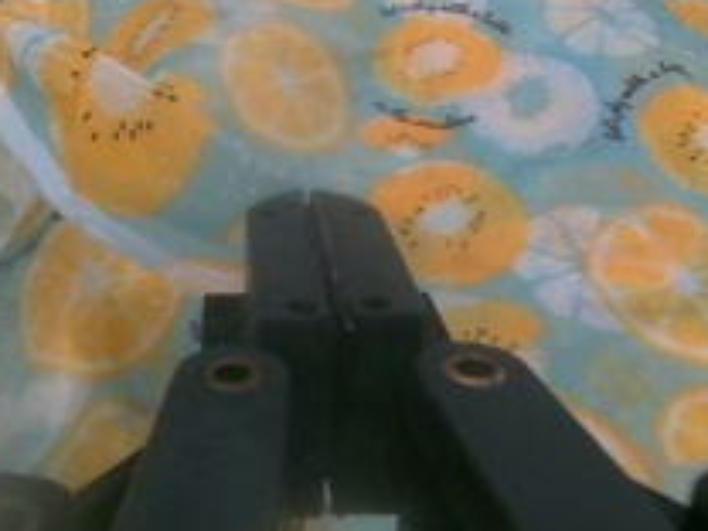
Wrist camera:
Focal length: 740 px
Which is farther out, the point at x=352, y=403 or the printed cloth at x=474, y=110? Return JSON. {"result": "printed cloth at x=474, y=110"}
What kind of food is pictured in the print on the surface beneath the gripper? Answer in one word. Fruit
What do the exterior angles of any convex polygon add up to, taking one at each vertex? They add up to 360 degrees.
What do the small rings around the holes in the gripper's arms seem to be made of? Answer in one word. Metal
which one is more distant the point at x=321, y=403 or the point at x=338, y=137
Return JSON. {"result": "point at x=338, y=137"}
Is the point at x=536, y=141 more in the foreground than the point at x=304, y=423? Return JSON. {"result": false}
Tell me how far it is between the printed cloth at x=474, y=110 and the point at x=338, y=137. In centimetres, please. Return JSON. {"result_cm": 4.7}
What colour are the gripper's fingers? The gripper's fingers are black.
